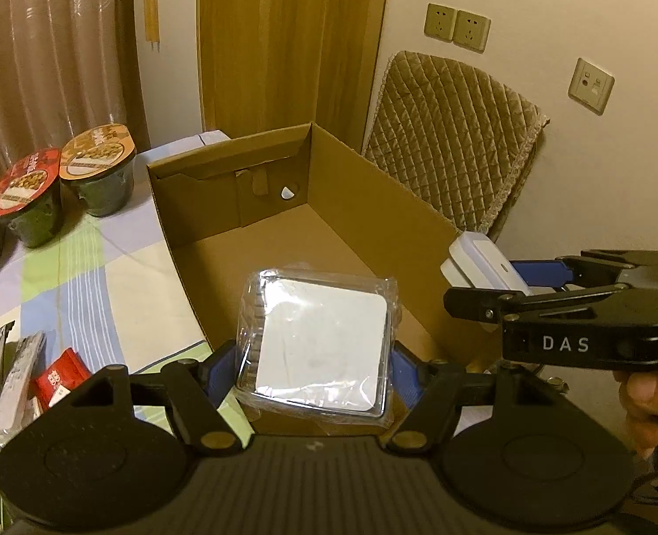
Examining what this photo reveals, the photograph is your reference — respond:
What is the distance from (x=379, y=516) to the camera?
4.1 cm

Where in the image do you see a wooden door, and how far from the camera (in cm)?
[286, 57], 62.2 cm

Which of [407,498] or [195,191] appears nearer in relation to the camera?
[407,498]

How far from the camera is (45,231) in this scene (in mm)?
351

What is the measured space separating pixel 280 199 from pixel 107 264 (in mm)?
253

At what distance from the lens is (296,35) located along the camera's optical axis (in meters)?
0.594

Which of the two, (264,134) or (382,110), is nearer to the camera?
(264,134)

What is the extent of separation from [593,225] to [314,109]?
0.728 metres

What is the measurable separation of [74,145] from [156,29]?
20.32 inches

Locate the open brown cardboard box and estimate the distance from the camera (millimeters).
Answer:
(250,259), 389 millimeters

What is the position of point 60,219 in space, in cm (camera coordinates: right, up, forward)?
(-42.0, 7.5, 38.1)

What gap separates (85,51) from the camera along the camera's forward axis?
2.596ft

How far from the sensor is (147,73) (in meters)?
0.883

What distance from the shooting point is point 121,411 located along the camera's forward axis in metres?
0.060

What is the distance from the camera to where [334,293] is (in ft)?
0.467

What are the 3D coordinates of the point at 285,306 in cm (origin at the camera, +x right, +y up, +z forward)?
(-1.9, -1.7, 13.9)

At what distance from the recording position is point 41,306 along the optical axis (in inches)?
11.63

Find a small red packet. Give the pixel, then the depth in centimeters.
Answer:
(59,377), 23.1 centimeters

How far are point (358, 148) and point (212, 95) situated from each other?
524 mm

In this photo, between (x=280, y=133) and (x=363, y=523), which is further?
(x=280, y=133)
